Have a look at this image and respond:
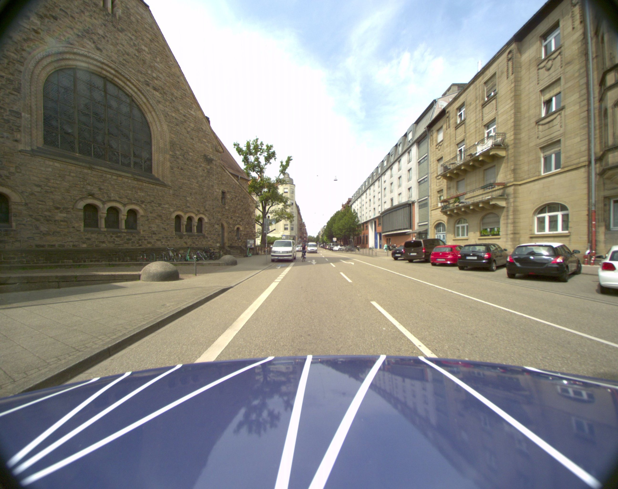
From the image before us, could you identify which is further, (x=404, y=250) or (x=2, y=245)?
(x=404, y=250)

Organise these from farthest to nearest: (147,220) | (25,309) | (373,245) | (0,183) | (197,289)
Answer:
(373,245) > (147,220) > (0,183) > (197,289) > (25,309)

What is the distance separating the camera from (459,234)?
21613 mm

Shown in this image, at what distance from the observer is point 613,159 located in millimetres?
9703

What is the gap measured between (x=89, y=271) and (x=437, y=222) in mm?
29708

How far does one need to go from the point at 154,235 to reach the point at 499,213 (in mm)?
25634

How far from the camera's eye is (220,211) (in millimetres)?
21263

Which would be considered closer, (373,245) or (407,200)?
(407,200)

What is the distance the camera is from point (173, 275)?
857 centimetres

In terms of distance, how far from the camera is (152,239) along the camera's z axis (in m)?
15.8

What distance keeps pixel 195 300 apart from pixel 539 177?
2040 cm

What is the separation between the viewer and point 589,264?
37.1 ft

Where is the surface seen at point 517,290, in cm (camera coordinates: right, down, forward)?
(775, 163, 810)

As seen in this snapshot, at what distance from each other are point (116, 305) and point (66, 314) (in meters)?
0.88

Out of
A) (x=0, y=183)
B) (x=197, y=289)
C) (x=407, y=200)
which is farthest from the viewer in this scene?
(x=407, y=200)

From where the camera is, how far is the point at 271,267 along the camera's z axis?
624 inches

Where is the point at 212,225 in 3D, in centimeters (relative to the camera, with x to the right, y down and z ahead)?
(-924, -202, 2056)

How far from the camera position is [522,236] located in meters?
15.0

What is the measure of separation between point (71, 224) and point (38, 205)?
1444mm

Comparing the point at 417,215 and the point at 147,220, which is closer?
the point at 147,220

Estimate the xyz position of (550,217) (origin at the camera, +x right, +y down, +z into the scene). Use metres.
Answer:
(15.26, -1.83, 13.76)

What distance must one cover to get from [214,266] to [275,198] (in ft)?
108

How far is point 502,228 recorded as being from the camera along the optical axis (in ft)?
53.1
